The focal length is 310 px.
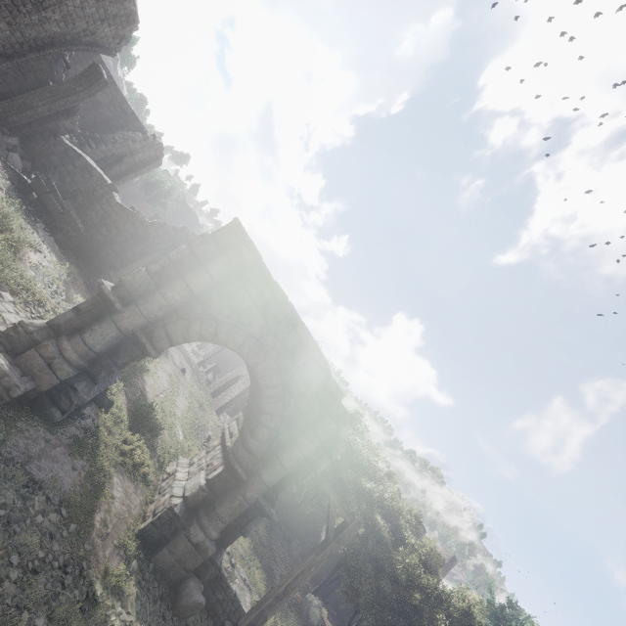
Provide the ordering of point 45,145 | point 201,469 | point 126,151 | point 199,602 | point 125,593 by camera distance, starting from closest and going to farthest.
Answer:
point 125,593 → point 199,602 → point 201,469 → point 45,145 → point 126,151

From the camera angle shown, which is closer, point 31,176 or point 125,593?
point 125,593

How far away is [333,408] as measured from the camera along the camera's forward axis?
382 inches

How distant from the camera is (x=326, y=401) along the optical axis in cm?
962

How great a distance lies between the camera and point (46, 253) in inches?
472

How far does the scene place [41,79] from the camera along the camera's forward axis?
610 inches

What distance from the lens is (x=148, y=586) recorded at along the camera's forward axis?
7133 millimetres

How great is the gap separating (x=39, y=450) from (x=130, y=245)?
44.2 feet

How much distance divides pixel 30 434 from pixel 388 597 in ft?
57.1

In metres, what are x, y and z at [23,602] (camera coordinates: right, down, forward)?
(-4.15, 4.15, 4.50)

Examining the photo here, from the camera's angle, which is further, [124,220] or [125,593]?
[124,220]

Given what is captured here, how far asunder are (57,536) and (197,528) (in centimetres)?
308

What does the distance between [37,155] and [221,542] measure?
19363 millimetres

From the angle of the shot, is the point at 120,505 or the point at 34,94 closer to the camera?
the point at 120,505

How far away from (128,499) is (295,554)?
23362 mm

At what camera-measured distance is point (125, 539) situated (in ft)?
23.8

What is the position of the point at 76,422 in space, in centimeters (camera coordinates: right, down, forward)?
(-593, 274, 786)

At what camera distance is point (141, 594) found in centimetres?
686

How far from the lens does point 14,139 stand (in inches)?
571

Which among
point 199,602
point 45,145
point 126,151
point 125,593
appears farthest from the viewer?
point 126,151

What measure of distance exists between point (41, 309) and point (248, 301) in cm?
613

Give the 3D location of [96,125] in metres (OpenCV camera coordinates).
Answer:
(-16.87, -14.59, 24.38)

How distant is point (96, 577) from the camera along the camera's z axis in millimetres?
6105
